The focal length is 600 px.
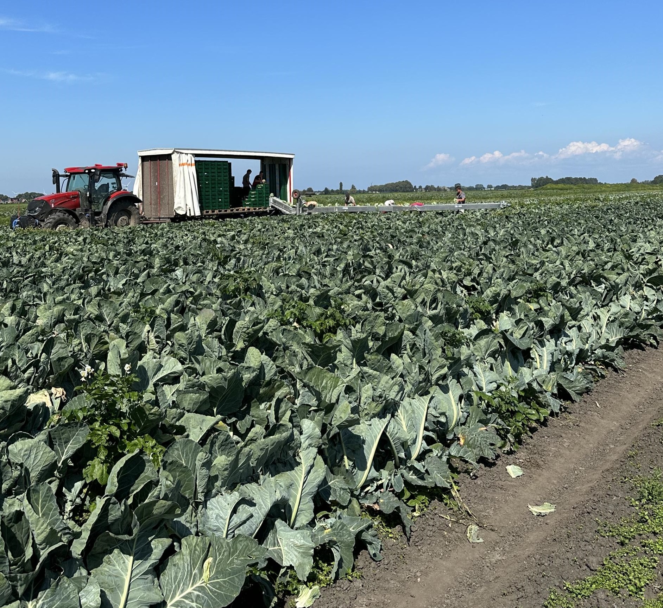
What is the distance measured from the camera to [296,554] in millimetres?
2969

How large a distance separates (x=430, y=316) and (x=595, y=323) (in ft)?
8.89

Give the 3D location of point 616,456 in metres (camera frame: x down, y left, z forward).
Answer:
(1.23, -2.30, 4.86)

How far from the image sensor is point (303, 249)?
31.9 ft

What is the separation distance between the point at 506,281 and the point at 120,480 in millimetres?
5799

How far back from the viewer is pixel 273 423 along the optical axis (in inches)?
136

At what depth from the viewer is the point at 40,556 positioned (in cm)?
236

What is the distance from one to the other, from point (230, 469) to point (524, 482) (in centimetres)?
251

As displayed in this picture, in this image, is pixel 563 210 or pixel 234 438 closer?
pixel 234 438

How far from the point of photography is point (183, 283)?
6938 millimetres

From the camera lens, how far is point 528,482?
14.6 feet

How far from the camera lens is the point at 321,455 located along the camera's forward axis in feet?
12.0

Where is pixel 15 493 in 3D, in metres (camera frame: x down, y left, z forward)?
(0.85, 1.42, 2.71)

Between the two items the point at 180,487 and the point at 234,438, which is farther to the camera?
the point at 234,438

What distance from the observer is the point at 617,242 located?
1088cm

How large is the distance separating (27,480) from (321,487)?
153 centimetres

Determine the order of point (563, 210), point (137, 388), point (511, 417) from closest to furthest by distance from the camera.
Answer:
1. point (137, 388)
2. point (511, 417)
3. point (563, 210)

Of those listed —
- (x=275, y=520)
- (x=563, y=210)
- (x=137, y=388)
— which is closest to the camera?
(x=275, y=520)

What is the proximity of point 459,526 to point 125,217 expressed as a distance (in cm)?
1914

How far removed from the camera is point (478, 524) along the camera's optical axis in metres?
3.90

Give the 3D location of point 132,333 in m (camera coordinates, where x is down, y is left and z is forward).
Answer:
(0.21, 1.47, 4.44)

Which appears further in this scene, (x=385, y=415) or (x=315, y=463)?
(x=385, y=415)

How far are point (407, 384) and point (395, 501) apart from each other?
891 millimetres
